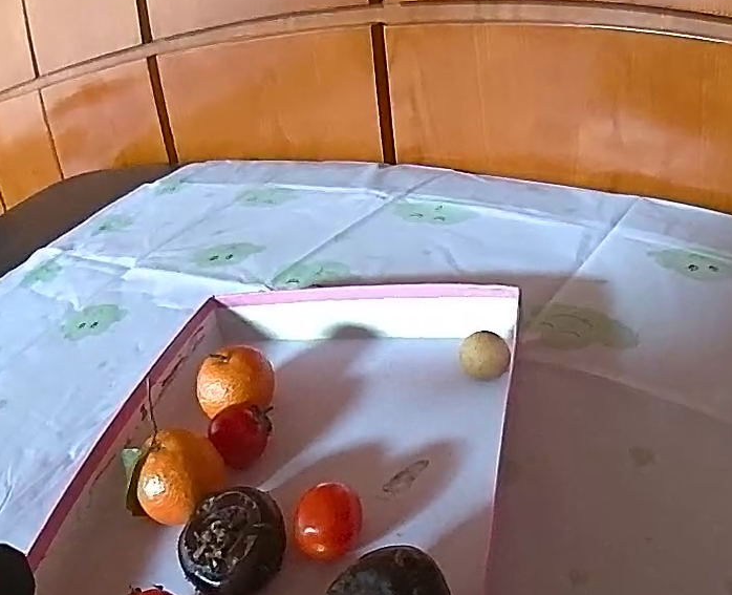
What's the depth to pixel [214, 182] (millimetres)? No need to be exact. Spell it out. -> Six hundred ninety-seven millimetres.
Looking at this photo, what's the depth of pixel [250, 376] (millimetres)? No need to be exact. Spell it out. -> Three hundred one millimetres.
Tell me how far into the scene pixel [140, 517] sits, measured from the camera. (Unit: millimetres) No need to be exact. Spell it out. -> Two hundred seventy millimetres.
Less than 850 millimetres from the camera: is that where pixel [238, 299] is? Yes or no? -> Yes.
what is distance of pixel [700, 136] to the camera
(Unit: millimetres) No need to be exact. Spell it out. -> Four hundred fifty-five millimetres.
